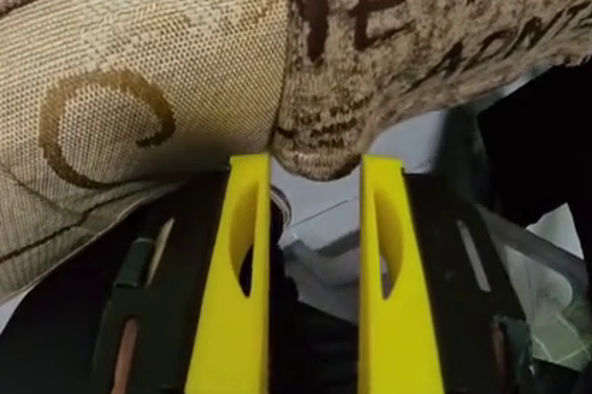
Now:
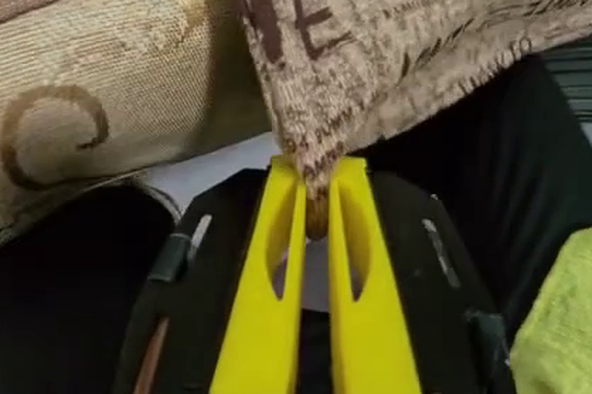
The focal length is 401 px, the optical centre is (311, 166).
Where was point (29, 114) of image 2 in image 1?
[72, 104]
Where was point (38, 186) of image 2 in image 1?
[99, 184]
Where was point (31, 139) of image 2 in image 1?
[78, 133]
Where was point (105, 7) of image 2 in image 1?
out of view
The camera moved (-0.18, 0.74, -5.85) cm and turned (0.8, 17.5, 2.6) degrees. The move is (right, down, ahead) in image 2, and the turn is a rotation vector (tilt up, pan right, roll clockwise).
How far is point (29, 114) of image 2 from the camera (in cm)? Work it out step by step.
In image 1: (72, 104)
Lens distortion: too large to triangulate
Depth ≈ 17.4 cm
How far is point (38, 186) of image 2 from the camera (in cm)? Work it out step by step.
In image 1: (99, 184)
Lens distortion: too large to triangulate
Depth ≈ 21.6 cm
